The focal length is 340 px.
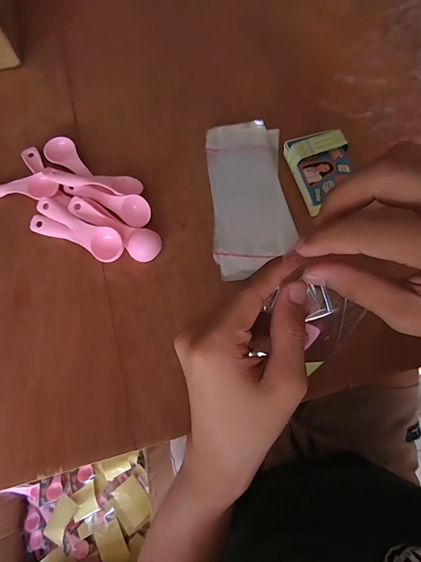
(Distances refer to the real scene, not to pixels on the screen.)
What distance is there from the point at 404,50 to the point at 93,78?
458 millimetres

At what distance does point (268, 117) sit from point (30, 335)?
0.403m

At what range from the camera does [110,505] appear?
83.1 centimetres

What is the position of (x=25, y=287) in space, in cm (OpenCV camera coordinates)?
(-21.0, 0.8, 38.4)

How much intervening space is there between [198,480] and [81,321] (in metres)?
0.217

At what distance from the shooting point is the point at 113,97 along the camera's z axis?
0.472m

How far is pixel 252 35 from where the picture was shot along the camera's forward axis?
505 mm

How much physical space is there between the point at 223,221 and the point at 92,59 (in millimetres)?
330

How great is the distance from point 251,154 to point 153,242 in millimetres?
172

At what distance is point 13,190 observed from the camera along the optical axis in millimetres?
408

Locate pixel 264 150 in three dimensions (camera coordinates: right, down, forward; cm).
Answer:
(6.9, -16.7, 43.2)

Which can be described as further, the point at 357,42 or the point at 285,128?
the point at 357,42

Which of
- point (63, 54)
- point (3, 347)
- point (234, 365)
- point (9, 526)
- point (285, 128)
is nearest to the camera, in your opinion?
point (234, 365)

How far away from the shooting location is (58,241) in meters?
0.395

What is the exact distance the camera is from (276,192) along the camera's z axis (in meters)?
0.417

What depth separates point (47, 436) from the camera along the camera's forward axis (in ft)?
1.084

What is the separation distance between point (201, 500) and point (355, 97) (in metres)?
0.514

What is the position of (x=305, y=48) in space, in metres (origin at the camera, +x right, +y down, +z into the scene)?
(0.138, -0.338, 0.491)

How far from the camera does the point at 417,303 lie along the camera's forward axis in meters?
0.171

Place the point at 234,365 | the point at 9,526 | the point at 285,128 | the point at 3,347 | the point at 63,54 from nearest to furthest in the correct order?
1. the point at 234,365
2. the point at 3,347
3. the point at 285,128
4. the point at 63,54
5. the point at 9,526

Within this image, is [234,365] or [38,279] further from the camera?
[38,279]

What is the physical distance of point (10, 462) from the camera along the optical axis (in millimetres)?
320
